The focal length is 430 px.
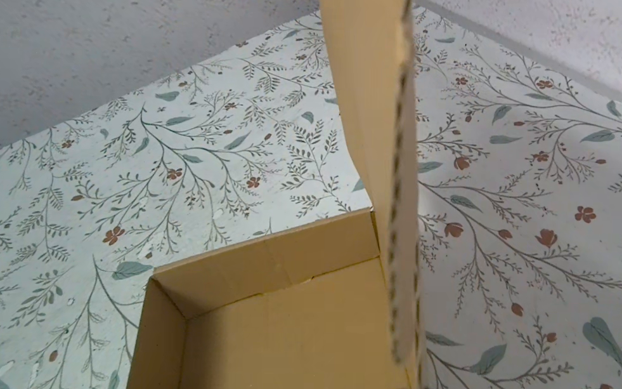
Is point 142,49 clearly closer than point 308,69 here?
No

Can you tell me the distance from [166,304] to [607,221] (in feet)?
1.107

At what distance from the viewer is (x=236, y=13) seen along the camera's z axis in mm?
696

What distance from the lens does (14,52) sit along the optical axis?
62.2 cm

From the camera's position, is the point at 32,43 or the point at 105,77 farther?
the point at 105,77

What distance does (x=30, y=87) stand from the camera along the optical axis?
0.648 metres

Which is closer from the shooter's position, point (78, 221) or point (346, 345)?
point (346, 345)

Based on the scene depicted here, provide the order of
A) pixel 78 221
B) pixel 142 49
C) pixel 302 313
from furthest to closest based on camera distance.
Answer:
pixel 142 49
pixel 78 221
pixel 302 313

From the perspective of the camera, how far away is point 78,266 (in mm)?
433

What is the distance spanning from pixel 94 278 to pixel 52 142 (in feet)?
0.775

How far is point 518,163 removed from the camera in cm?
36.0

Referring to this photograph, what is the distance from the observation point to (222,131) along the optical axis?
51.6 cm

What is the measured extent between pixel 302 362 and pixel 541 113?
313 millimetres

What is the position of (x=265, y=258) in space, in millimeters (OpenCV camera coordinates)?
(-28, 43, 331)

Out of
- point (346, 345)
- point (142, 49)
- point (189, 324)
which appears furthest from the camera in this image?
point (142, 49)

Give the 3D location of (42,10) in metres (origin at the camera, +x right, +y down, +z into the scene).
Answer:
(-0.311, -0.210, 0.609)

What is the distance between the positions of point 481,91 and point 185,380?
1.213ft

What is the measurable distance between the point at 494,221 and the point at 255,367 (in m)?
0.206

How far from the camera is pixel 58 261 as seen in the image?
44.5 cm

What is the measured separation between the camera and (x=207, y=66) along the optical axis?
0.623 m

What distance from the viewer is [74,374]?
36.0 centimetres

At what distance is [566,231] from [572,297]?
0.056 metres

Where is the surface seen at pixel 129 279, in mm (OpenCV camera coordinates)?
(-142, 64, 406)
